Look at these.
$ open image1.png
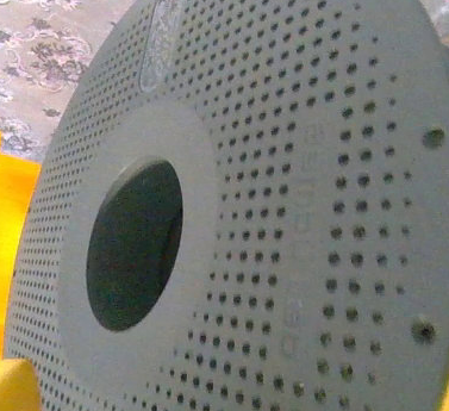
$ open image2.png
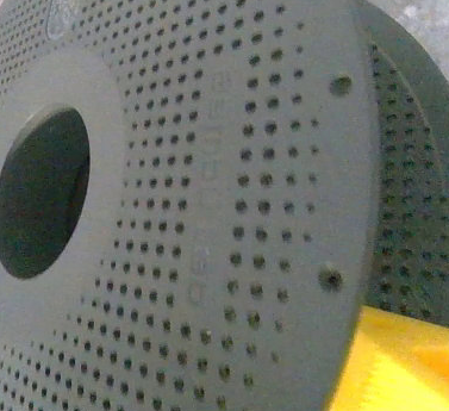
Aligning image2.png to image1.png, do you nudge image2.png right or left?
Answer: right
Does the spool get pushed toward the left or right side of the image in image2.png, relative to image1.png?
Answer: left
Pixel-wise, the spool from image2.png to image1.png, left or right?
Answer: right
